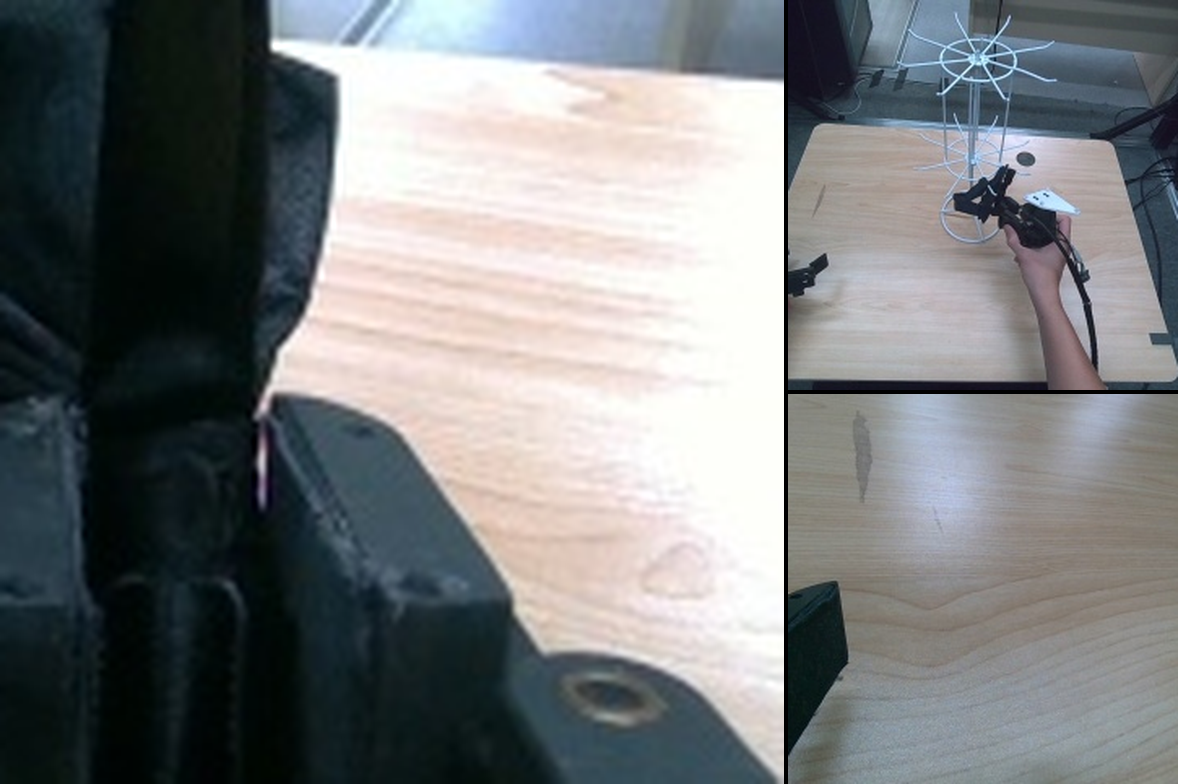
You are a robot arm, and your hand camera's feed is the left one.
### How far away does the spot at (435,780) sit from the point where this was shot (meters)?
0.079

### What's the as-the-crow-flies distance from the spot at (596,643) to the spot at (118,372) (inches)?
6.0

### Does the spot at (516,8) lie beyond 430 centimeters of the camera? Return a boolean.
false

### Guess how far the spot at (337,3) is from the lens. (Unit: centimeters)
186.8

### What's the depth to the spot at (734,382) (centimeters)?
28.9

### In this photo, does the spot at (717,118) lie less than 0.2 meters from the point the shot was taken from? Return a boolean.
false

